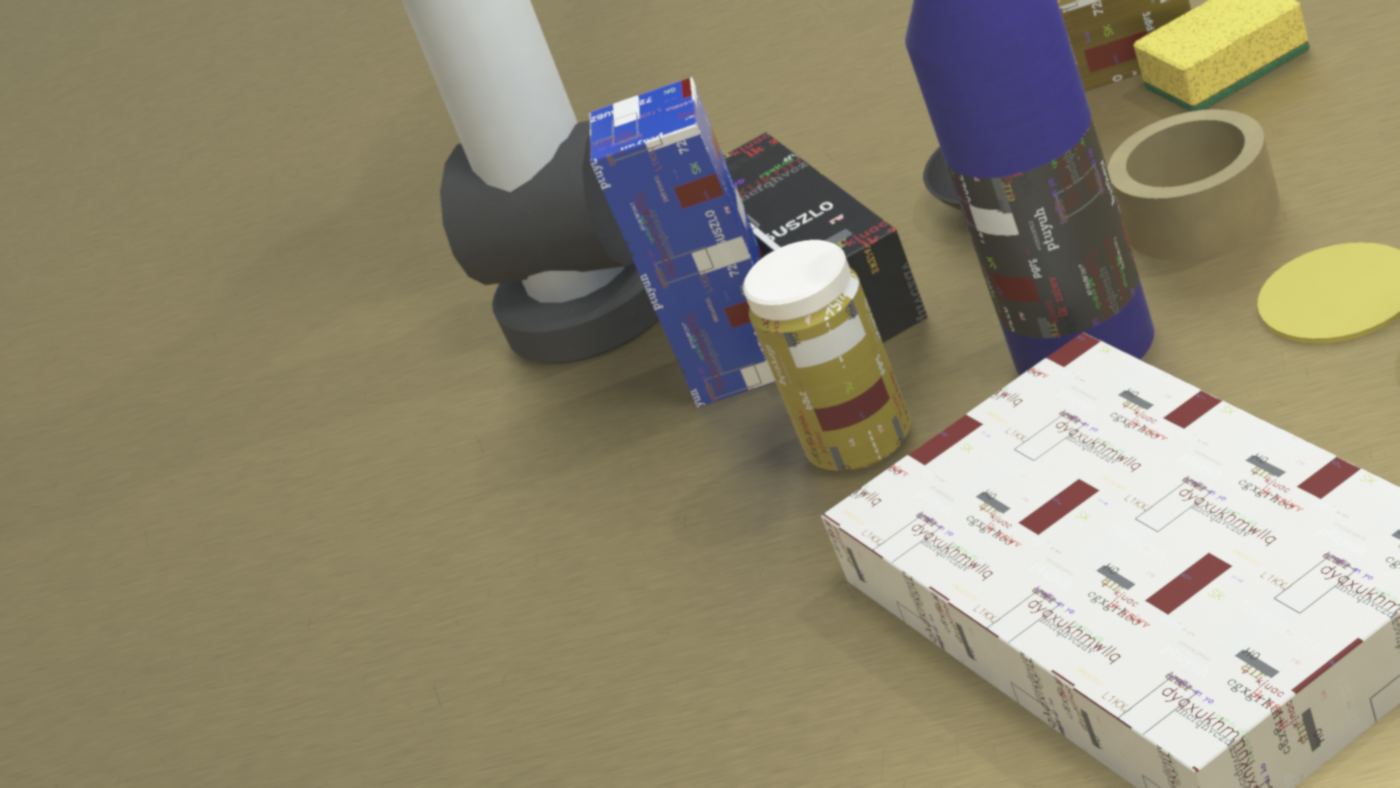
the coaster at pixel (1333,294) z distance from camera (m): 1.4
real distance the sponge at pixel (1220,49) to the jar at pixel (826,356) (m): 0.4
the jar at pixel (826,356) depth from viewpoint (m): 1.4
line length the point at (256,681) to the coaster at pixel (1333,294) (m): 0.7
